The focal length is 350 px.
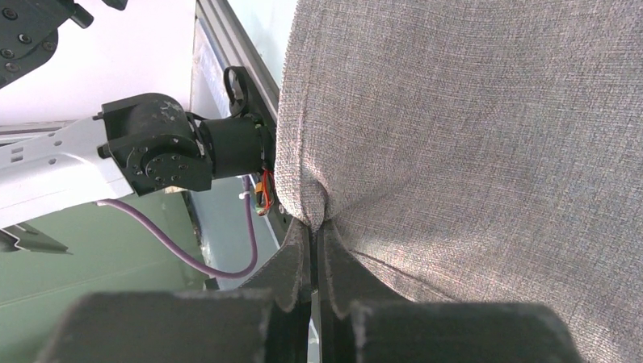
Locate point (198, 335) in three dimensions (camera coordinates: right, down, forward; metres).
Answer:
(-0.011, 0.014, 0.031)

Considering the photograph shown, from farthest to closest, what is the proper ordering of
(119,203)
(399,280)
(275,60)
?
(275,60) > (119,203) > (399,280)

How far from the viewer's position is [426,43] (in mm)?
140

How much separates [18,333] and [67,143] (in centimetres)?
154.2

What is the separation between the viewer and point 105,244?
1232 millimetres

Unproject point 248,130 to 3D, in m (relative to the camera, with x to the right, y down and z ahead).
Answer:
(-0.075, -0.053, 0.358)

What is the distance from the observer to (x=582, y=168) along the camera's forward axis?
0.412 ft

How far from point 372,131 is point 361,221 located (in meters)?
0.039

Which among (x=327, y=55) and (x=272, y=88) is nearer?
(x=327, y=55)

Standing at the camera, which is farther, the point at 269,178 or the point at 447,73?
the point at 269,178

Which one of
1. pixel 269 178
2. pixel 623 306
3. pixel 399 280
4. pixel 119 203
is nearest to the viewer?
pixel 623 306

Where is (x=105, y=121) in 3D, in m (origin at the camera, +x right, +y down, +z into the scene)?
(-0.191, -0.053, 0.304)

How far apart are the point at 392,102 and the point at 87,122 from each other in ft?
0.939

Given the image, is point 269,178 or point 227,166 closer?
point 227,166

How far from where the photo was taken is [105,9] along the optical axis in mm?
499

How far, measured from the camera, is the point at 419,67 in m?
0.142

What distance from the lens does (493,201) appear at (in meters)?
0.145

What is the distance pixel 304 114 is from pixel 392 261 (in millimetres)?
77

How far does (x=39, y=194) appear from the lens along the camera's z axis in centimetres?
28.2

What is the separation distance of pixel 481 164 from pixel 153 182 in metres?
0.273

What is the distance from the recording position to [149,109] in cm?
31.4

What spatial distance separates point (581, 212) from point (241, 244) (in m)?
0.470

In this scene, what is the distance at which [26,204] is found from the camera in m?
0.284
